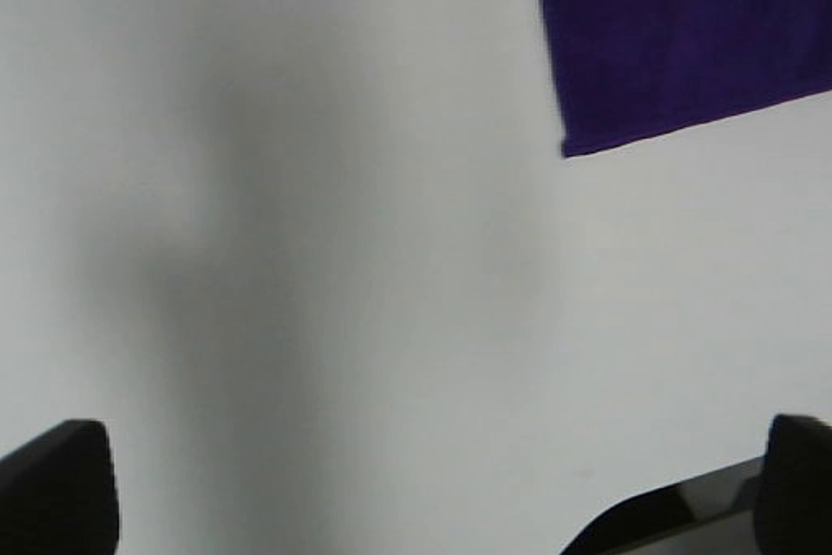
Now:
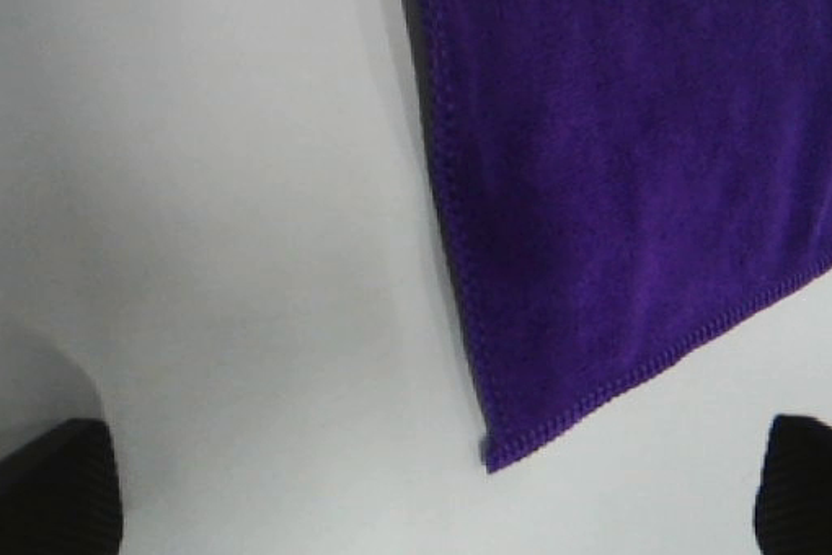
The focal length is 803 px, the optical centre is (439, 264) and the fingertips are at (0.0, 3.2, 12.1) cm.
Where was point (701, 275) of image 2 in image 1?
[731, 65]
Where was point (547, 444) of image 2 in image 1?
[606, 150]
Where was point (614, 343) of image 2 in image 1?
[658, 95]
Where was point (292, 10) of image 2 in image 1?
out of view
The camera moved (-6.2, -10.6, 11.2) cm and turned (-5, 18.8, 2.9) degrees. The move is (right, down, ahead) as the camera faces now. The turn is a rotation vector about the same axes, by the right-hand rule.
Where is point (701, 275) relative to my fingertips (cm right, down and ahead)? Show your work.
Same point in image 1: (731, 65)
Lens distortion: small
Corrected for the turn = (731, 65) rotated by (5, -18.8, -2.9) degrees = (448, -5)
Disparity in y = -5 - 275 = -280 px
Pixels from centre = -5 - 264 = -269 px
Depth = (focal length * move down - pixels from centre * move ahead) / disparity = (803 * (-10.6) - (-269) * 11.2) / (-280) = (-8511.8 - (-3012.8)) / (-280) = -5499 / (-280) = 19.6 cm
Right of the camera = (x - centre x) * depth / focal length = (701 - 439) * 19.6 / 803 = 6.4 cm
Down from the camera = (y - centre y) * depth / focal length = (275 - 264) * 19.6 / 803 = 0.3 cm
From the fingertips = (right, down, depth) - fingertips = (6.4, 0.3, 19.6) - (0.0, 3.2, 12.1) = (6.4, -2.9, 7.5) cm
Would the fingertips close on that exact spot? no
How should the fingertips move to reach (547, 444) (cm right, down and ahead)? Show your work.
Same point in image 1: (606, 150)
Lens distortion: small
Corrected for the turn = (606, 150) rotated by (5, -18.8, -2.9) degrees = (332, 77)
Disparity in y = 77 - 444 = -367 px
Pixels from centre = 77 - 264 = -187 px
Depth = (focal length * move down - pixels from centre * move ahead) / disparity = (803 * (-10.6) - (-187) * 11.2) / (-367) = (-8511.8 - (-2094.4)) / (-367) = -6417.4 / (-367) = 17.5 cm
Right of the camera = (x - centre x) * depth / focal length = (547 - 439) * 17.5 / 803 = 2.4 cm
Down from the camera = (y - centre y) * depth / focal length = (444 - 264) * 17.5 / 803 = 3.9 cm
From the fingertips = (right, down, depth) - fingertips = (2.4, 3.9, 17.5) - (0.0, 3.2, 12.1) = (2.4, 0.7, 5.4) cm
Would the fingertips close on that exact spot? no
